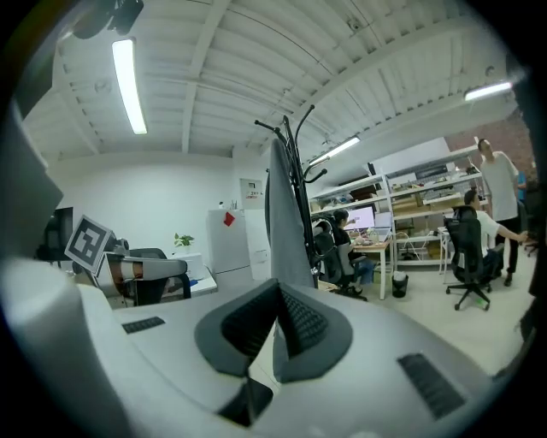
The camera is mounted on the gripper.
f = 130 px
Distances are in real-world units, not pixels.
distance between the spot at pixel (x=377, y=120) and the spot at pixel (x=167, y=186): 4.02m
estimated depth of the spot at pixel (x=371, y=119): 1.75m
camera depth of the spot at pixel (x=377, y=120): 1.74m
the spot at pixel (x=332, y=262) distance from viewpoint: 1.44m
depth to the spot at pixel (x=167, y=186): 1.74m
the spot at pixel (x=381, y=149) camera depth: 2.25m
viewer distance to the spot at pixel (x=263, y=193): 2.56m
camera depth of the spot at pixel (x=229, y=281): 1.60m
